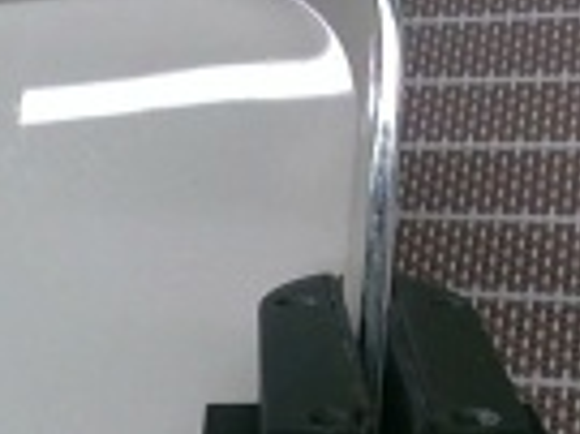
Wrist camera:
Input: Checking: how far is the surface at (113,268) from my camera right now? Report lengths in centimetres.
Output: 13.3 centimetres.
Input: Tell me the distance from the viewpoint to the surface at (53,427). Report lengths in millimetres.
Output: 126 millimetres.
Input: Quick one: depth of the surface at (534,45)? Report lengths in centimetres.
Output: 15.5 centimetres.
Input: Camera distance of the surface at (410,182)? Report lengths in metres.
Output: 0.149 metres.
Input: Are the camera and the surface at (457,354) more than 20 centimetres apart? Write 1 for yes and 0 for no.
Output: 0
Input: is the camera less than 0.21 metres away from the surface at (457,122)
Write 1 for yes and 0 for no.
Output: 1
